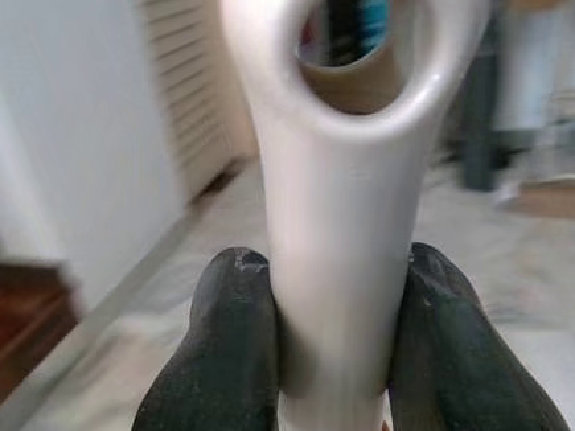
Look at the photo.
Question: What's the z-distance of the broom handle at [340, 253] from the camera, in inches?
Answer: Roughly 2.8in

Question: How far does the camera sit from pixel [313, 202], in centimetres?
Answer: Roughly 6.7cm

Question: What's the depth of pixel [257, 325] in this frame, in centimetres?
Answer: Roughly 7.2cm

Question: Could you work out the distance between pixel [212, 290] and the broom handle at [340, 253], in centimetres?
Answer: Roughly 2.1cm

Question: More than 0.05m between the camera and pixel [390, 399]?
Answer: Yes

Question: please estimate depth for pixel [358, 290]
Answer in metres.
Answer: Roughly 0.074m

